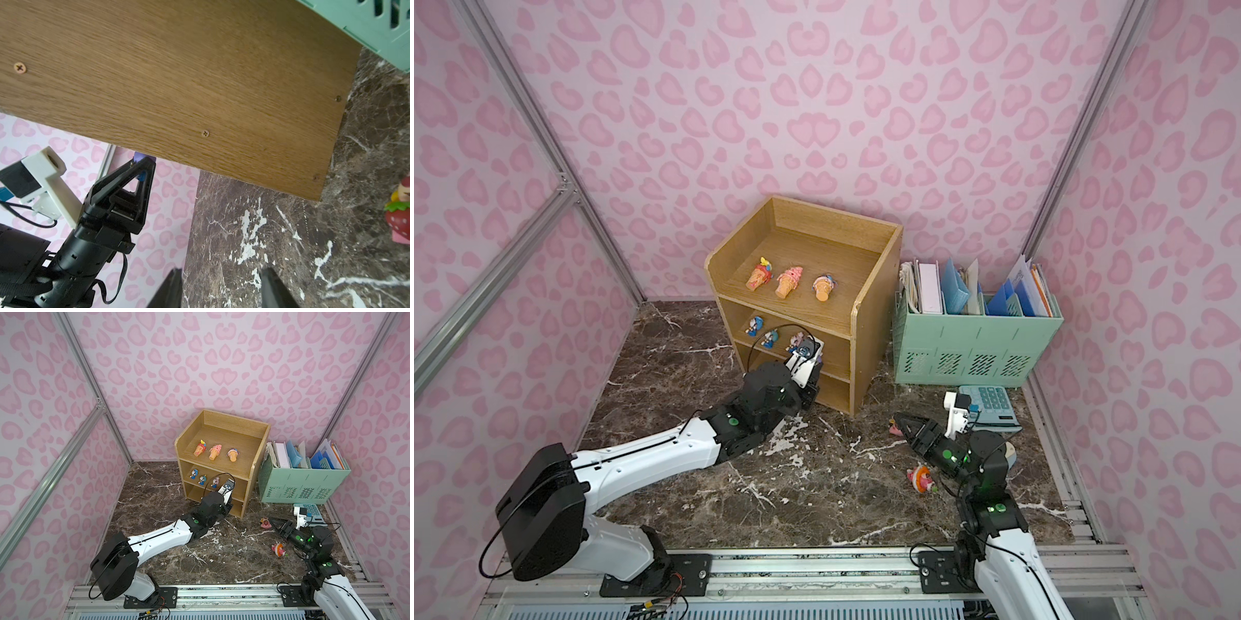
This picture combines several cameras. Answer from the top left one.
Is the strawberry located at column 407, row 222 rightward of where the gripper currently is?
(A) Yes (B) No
(A)
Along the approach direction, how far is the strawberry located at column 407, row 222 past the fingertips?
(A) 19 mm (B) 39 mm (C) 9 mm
(B)
